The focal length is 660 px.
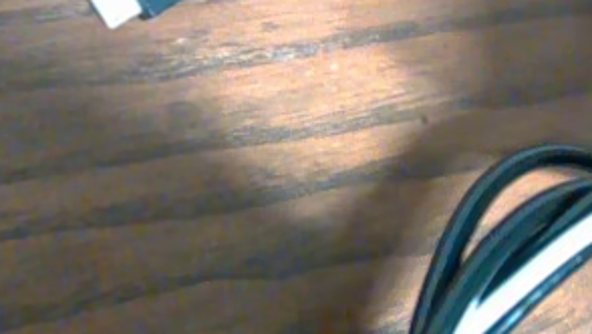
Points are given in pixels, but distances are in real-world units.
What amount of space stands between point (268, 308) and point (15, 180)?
44 millimetres

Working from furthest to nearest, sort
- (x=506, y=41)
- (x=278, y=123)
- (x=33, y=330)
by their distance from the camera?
(x=506, y=41)
(x=278, y=123)
(x=33, y=330)

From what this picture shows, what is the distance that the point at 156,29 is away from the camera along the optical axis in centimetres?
11.1

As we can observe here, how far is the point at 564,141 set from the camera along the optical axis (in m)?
0.14

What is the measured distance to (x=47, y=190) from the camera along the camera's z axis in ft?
0.33

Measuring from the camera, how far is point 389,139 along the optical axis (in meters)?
0.12

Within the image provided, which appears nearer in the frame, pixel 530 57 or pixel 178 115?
pixel 178 115

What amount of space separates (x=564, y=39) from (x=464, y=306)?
0.08 metres

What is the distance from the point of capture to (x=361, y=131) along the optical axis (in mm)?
120

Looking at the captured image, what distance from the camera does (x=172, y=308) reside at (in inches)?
4.02

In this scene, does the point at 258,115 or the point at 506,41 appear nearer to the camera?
the point at 258,115

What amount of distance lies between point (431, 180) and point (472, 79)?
0.02 meters

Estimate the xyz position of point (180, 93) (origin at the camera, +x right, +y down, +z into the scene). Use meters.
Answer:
(-0.019, -0.012, 0.110)

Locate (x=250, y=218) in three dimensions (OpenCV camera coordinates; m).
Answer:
(-0.007, 0.009, 0.110)

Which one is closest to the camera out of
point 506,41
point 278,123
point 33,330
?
point 33,330

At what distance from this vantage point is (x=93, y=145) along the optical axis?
103mm

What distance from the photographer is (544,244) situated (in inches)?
3.83

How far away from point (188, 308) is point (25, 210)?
0.094ft

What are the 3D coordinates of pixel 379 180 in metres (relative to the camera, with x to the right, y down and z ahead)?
(0.015, 0.003, 0.120)

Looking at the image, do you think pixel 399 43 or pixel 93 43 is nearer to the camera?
pixel 93 43

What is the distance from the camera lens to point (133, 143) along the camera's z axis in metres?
0.10

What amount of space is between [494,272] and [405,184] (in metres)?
0.03
